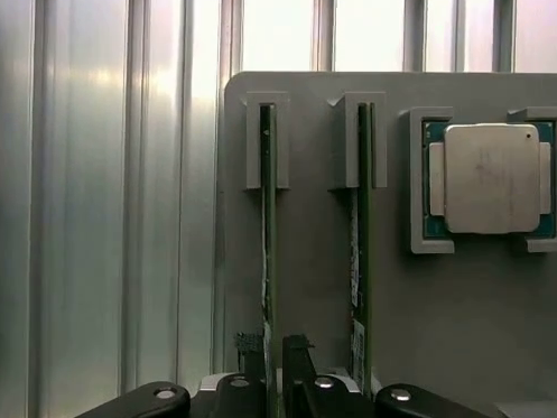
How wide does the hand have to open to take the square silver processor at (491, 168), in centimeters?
4.9 centimeters
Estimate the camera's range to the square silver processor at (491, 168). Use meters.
0.171 meters
